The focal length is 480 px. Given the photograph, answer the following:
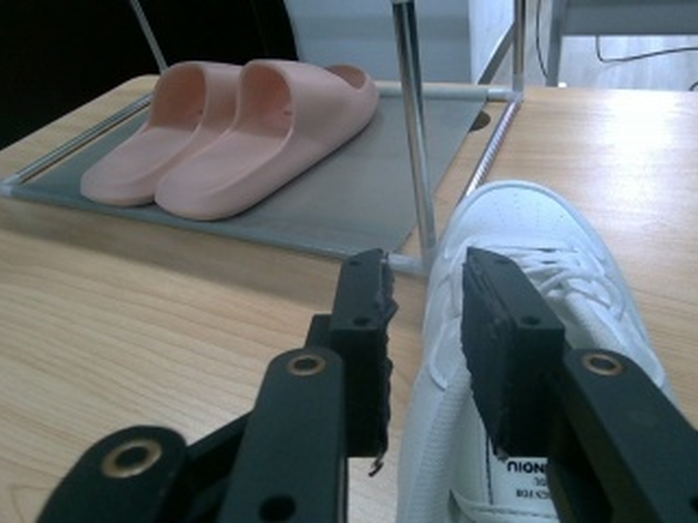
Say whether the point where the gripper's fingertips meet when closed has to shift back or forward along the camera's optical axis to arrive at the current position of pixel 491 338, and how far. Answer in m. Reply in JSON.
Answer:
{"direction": "back", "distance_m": 0.030}

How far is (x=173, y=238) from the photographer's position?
399mm

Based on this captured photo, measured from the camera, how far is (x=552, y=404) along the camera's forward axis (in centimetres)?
7.4

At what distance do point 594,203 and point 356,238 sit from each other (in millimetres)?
174

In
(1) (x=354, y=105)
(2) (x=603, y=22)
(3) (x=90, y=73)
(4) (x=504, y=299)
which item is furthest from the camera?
(2) (x=603, y=22)

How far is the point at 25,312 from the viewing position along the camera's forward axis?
366 millimetres

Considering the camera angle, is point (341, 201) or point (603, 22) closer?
point (341, 201)

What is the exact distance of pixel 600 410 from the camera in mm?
58

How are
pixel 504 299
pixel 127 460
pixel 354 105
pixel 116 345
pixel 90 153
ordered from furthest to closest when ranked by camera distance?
pixel 90 153
pixel 354 105
pixel 116 345
pixel 504 299
pixel 127 460

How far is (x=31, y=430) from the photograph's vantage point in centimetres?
28.3

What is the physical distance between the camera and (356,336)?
76mm

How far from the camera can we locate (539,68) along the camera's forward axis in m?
1.98

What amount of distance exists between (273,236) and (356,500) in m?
0.20

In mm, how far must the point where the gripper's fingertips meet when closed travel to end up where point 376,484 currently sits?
144

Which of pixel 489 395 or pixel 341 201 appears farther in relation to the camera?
pixel 341 201

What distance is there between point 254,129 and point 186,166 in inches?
3.08

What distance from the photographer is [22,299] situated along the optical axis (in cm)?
37.8

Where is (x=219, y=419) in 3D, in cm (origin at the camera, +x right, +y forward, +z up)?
(-6.9, 26.2, -8.5)

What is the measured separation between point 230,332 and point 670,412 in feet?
0.91

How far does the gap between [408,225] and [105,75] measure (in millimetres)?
1261

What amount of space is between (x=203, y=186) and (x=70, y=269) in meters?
0.13

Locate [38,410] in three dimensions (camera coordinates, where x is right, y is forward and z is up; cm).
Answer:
(-18.3, 29.3, -8.8)

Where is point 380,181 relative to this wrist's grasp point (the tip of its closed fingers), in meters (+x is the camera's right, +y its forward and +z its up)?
(0.010, 0.285, 0.073)

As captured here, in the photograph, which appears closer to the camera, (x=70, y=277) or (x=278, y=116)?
(x=70, y=277)

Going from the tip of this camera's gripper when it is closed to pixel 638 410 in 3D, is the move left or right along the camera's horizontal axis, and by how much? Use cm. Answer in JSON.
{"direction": "right", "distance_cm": 2.0}

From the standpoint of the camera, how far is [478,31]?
171.8cm

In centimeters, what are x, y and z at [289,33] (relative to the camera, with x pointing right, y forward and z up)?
(-23.6, 191.3, 91.3)
